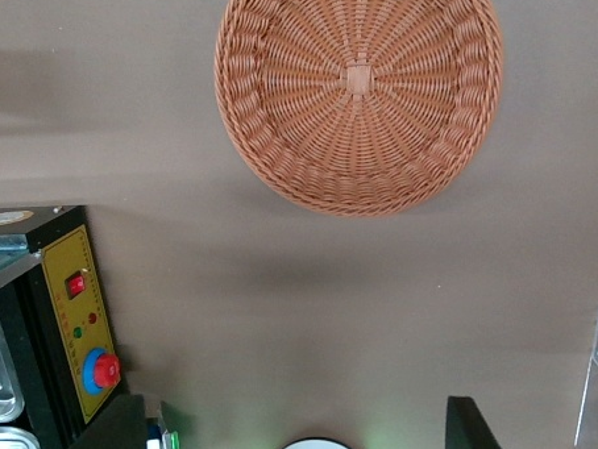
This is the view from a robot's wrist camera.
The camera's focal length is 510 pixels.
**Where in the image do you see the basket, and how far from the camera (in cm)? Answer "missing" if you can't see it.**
(360,63), 55.6 cm

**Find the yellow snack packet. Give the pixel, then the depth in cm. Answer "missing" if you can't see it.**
missing

